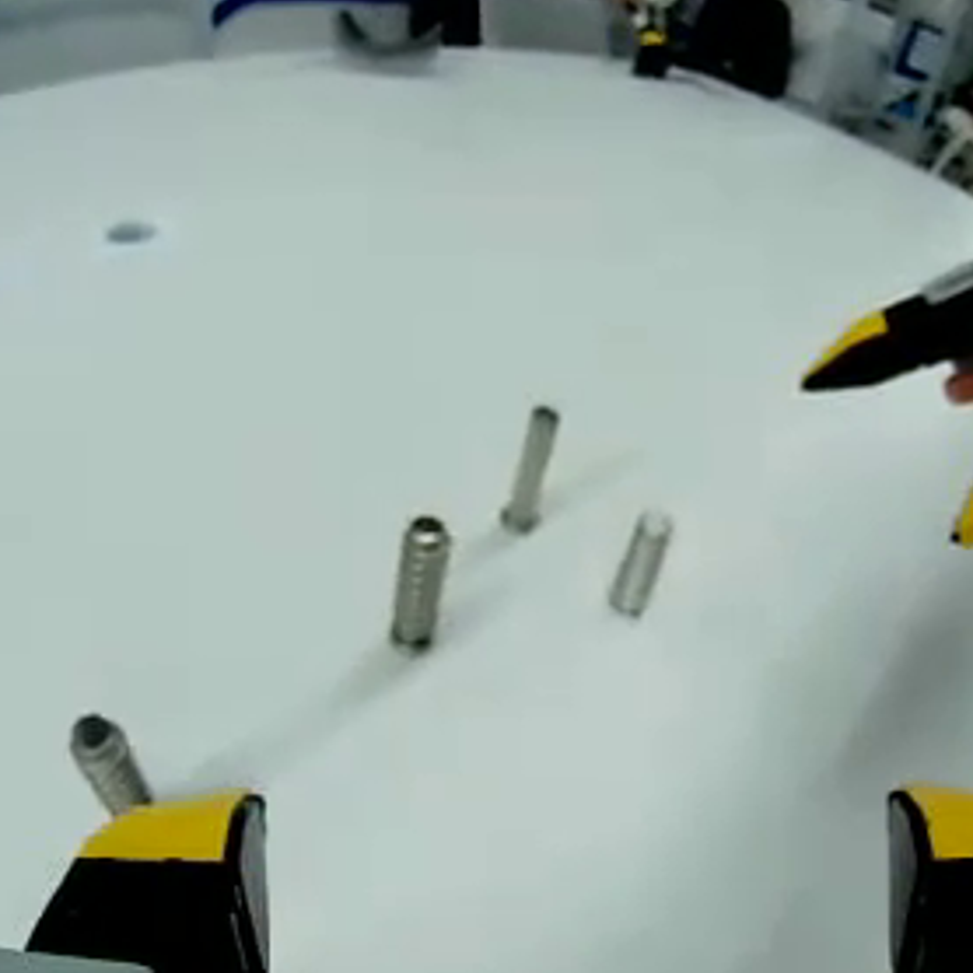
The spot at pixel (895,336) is 11.4 centimeters above the tabletop.
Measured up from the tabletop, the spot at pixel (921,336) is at 12.0 centimeters.
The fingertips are 10.9 centimeters off the tabletop.
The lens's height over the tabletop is 22.2 centimeters.
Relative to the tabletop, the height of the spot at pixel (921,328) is 12.3 centimeters.
